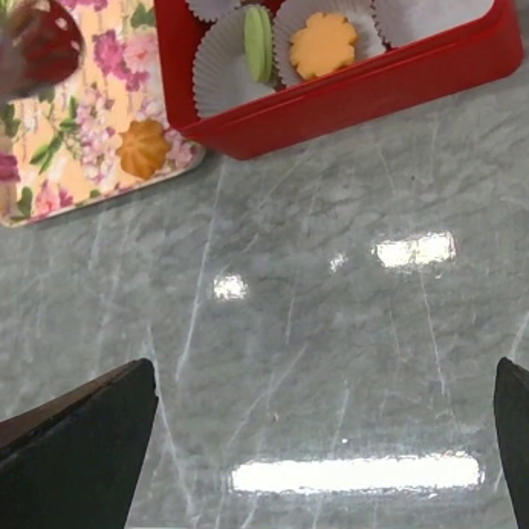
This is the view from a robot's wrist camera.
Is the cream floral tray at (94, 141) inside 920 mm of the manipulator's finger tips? Yes
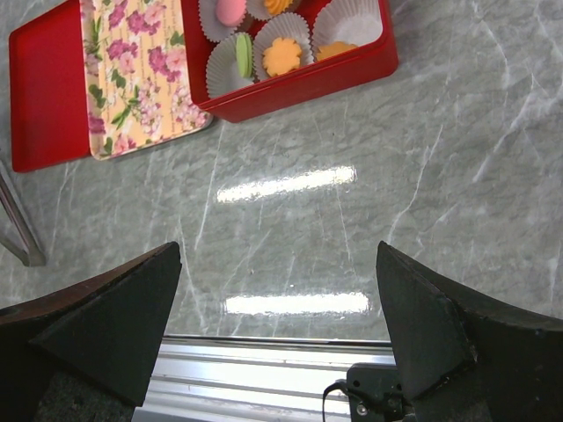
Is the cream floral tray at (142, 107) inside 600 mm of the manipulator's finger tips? Yes
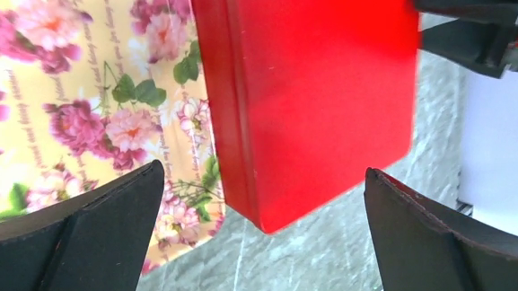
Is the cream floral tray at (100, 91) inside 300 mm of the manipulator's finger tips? Yes
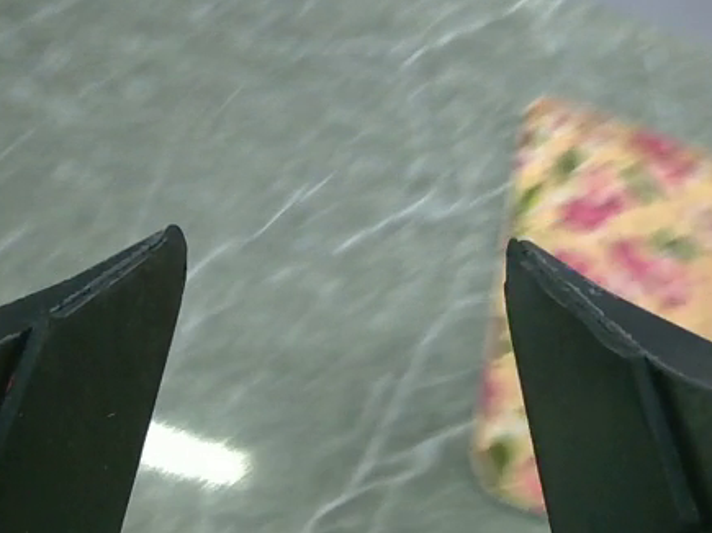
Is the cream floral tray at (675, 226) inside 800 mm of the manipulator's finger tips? Yes
